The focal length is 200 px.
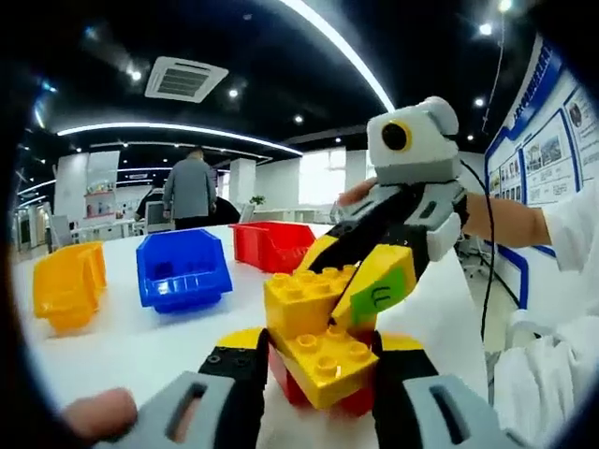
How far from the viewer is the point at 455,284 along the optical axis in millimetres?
284

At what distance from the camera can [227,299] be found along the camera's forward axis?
23.5cm

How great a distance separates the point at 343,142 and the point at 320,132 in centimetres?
79.3

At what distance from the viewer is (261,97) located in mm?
2532

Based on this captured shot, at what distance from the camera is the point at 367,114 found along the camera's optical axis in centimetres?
312.3

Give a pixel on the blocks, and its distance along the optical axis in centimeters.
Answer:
(314, 337), 8.3 centimeters

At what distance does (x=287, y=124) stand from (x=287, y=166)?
5.805 feet

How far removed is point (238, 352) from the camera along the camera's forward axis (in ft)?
0.253

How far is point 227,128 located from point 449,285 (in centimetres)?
458.0

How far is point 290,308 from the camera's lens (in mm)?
83

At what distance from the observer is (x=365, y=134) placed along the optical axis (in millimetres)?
3916

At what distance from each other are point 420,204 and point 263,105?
3.665 meters

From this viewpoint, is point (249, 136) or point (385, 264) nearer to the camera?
point (385, 264)

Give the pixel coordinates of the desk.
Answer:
(131,346)

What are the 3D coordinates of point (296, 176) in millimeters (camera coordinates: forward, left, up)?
(5332, 443, 1795)

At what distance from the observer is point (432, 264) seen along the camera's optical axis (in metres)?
0.414

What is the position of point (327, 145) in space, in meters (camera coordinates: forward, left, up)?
(4.864, -0.403, 2.545)

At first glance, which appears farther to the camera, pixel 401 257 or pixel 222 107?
pixel 222 107

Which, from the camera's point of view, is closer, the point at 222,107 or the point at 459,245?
the point at 222,107
